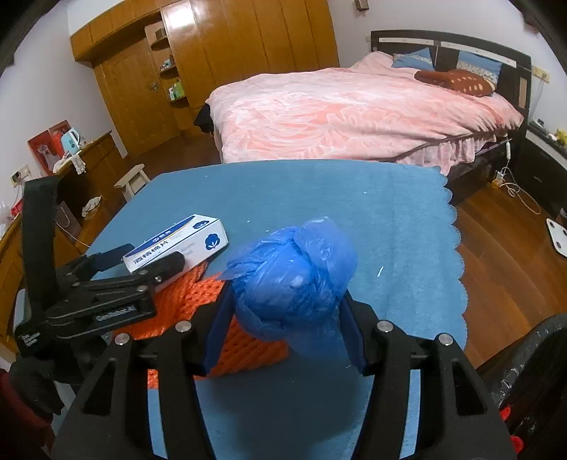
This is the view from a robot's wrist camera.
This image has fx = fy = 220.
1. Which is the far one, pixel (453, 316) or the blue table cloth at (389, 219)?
The blue table cloth at (389, 219), I'd say.
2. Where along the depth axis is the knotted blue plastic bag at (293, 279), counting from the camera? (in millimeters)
Approximately 98 mm.
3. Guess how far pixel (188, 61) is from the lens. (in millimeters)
About 1891 mm from the camera.
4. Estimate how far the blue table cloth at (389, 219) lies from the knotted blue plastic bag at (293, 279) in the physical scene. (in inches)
Somewhere around 6.5 in.
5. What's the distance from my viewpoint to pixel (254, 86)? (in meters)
1.095 m or so.
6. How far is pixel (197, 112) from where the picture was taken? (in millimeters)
The camera is 2405 mm from pixel (197, 112).
